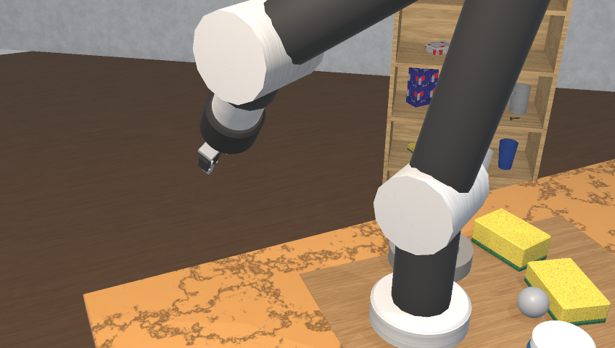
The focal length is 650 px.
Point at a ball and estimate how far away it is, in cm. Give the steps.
Pixel: (533, 302)
Opposite edges: (522, 313), (543, 291)
Span in the image = sqrt((543 - 522)**2 + (313 - 291)**2) = 30 px
Physical span ~ 3.6 cm
Distance from the camera = focal length * physical span / span in the image = 650 * 3.6 / 30 = 78.0 cm
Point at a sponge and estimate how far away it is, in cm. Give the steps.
Pixel: (568, 291)
Opposite edges: (537, 261), (592, 323)
Span in the image = sqrt((592 - 537)**2 + (323 - 261)**2) = 83 px
Physical span ~ 10.0 cm
Distance from the camera = focal length * physical span / span in the image = 650 * 10.0 / 83 = 78.3 cm
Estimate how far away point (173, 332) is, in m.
0.76
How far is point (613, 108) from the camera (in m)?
3.73
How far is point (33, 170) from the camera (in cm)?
301.1
